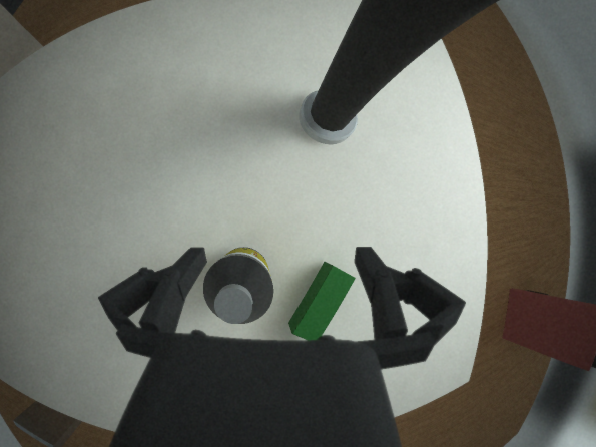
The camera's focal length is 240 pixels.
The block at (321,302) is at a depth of 11.7 inches.
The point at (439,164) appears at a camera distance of 15.1 inches.
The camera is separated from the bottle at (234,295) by 6.7 inches.
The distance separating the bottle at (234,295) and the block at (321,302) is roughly 6.1 inches.
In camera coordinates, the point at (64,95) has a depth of 10.3 inches.
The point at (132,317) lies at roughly 11.4 inches from the camera.
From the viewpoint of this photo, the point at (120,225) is 11.5 inches away.
